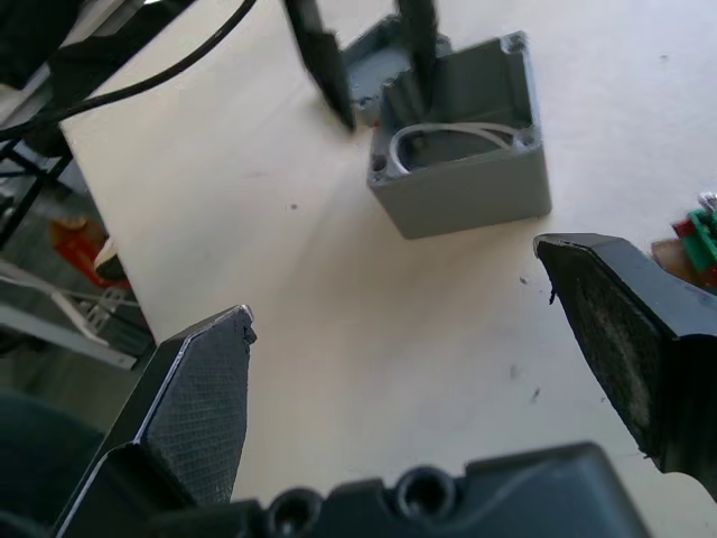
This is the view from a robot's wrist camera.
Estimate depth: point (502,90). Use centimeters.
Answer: 21.6 cm.
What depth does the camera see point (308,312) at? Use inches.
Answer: 8.3 in.
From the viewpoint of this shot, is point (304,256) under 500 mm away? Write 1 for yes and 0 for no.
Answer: 1
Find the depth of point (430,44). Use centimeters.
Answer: 20.5 cm.
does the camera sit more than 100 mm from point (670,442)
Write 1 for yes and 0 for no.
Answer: 0
